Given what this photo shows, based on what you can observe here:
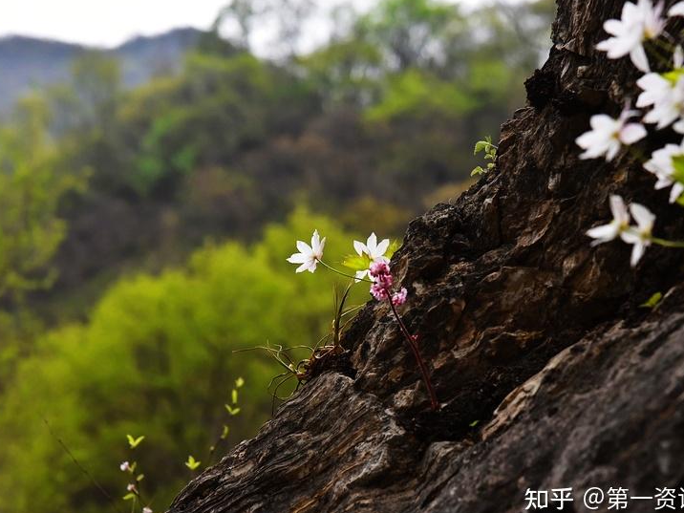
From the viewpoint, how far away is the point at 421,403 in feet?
8.32

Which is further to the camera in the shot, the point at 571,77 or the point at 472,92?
the point at 472,92

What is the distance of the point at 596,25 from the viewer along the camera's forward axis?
8.25 feet

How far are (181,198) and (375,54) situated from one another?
76.5 feet

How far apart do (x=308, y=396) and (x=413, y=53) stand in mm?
59698

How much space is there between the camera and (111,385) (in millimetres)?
17765

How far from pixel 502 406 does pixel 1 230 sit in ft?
43.8

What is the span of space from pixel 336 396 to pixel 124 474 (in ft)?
48.5

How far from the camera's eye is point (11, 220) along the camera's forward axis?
13703 mm

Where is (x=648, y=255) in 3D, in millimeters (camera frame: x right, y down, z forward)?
(1009, -3, 2174)

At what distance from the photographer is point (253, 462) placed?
2.72 meters

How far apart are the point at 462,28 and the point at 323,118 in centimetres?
1631

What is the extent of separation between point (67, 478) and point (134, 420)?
108 inches

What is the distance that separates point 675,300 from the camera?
6.52 feet

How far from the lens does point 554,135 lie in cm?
253

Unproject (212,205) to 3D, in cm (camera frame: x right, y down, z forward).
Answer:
(-830, -324, 4115)

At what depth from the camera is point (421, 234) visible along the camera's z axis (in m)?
2.82

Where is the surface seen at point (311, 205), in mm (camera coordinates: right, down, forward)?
(-1759, -2946, 37613)

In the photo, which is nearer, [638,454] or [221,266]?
[638,454]

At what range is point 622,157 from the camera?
7.59 feet

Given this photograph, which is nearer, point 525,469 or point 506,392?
point 525,469

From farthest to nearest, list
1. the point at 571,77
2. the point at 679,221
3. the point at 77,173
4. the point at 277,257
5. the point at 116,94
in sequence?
the point at 116,94 → the point at 77,173 → the point at 277,257 → the point at 571,77 → the point at 679,221

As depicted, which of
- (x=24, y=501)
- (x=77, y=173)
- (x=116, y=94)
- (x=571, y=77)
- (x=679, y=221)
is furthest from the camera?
(x=116, y=94)
